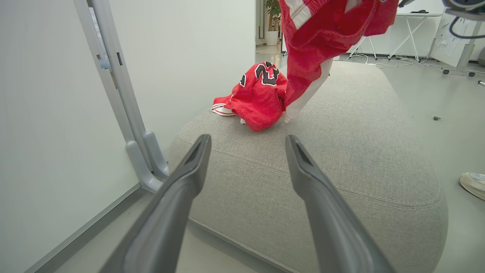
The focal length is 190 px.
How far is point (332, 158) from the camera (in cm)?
30.8
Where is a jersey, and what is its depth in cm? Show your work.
Pixel: (262, 94)
Edges: (239, 82), (274, 123)
Span in the image = √((274 − 239)² + (123 − 82)²) = 54 px
Actual span ≈ 10.7 cm
Depth = focal length × actual span ÷ span in the image = 190 × 10.7 ÷ 54 = 37.6 cm
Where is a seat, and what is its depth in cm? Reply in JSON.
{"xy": [341, 151], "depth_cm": 31.5}
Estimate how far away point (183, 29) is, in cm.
69.5
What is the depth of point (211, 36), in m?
0.84
